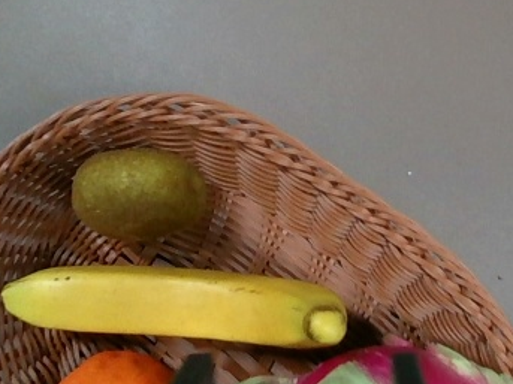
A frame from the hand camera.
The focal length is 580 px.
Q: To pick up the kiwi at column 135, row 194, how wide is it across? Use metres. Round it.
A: About 0.07 metres.
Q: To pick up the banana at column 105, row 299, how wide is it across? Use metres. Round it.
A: About 0.03 metres.
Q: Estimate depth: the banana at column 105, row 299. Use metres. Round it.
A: Depth: 0.31 metres.
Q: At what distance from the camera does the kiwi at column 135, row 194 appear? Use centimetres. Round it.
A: I'd estimate 30 centimetres.
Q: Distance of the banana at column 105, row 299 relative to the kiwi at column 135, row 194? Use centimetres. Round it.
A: About 6 centimetres.
